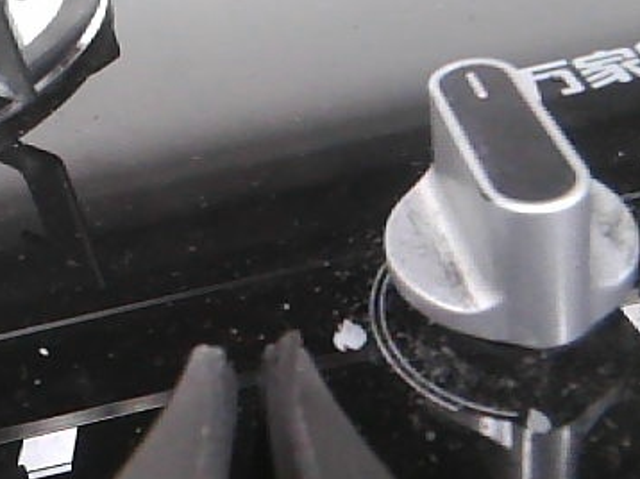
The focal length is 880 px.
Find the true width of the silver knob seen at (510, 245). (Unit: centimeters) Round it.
About 4 centimeters.
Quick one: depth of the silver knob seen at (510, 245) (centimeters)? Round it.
About 13 centimeters.
